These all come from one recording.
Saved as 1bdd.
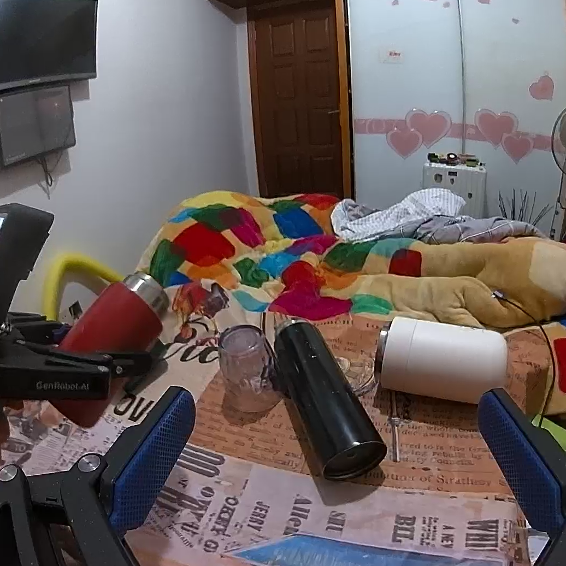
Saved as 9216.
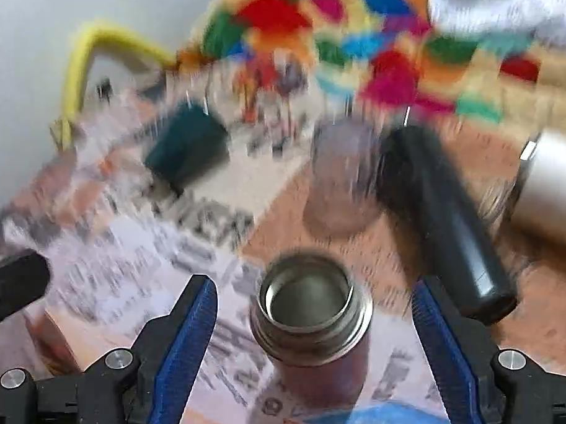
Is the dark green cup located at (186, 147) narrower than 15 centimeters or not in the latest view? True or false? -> True.
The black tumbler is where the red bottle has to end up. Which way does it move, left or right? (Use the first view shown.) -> Right.
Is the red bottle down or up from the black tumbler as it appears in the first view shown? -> Up.
